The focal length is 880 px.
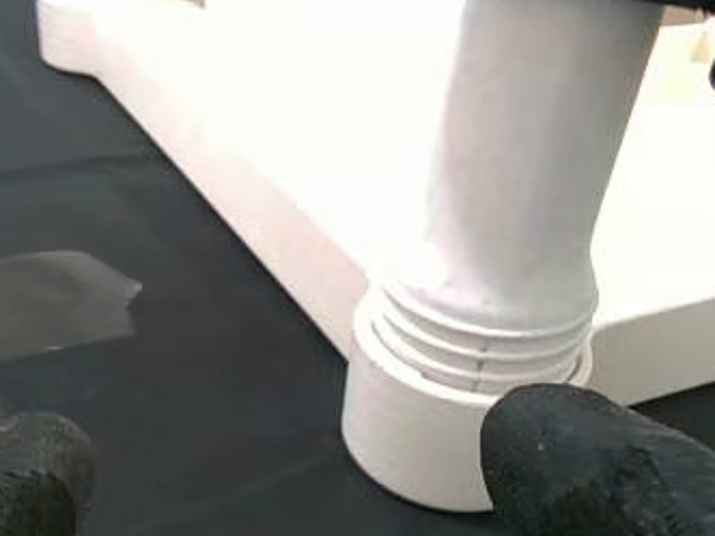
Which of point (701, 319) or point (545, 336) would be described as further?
point (701, 319)

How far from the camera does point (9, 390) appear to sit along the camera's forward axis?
243 millimetres

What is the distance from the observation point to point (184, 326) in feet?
0.941

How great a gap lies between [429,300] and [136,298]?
0.130 metres

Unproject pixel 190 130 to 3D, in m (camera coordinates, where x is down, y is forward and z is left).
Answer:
(-0.055, 0.353, 0.068)

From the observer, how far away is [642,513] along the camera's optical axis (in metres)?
0.073

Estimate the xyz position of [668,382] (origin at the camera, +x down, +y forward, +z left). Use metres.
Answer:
(0.036, 0.281, -0.095)

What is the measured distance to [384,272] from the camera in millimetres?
219

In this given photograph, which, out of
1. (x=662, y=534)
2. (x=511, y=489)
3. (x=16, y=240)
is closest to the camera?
(x=662, y=534)

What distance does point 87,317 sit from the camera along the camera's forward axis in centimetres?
28.2

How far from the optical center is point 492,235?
0.195 meters

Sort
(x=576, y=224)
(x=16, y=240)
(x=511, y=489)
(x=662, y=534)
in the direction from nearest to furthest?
(x=662, y=534) < (x=511, y=489) < (x=576, y=224) < (x=16, y=240)

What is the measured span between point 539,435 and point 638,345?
18.2cm

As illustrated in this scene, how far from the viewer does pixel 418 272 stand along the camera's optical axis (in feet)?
0.679

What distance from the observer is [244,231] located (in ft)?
1.052

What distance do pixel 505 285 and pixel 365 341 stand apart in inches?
1.56

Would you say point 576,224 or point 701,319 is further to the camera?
point 701,319

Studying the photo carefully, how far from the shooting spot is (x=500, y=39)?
17.1 cm

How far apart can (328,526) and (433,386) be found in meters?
0.046

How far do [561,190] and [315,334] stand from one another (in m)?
0.124

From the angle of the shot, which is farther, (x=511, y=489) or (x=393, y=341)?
(x=393, y=341)

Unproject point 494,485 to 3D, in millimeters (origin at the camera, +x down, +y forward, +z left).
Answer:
(25, 102, -16)

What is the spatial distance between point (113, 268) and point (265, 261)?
5.6cm
